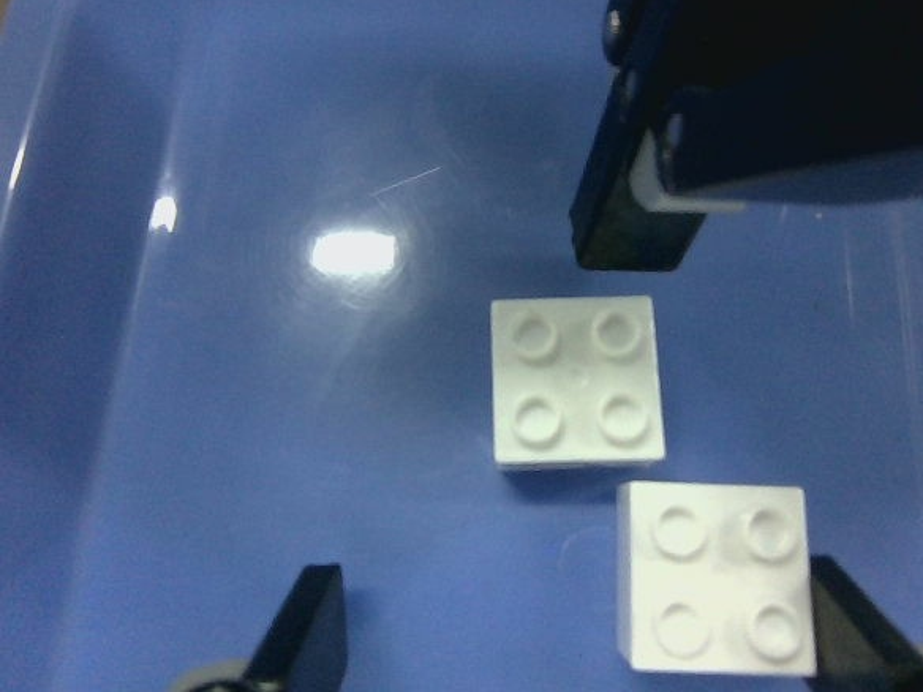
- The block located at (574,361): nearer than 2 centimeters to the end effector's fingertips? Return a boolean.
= false
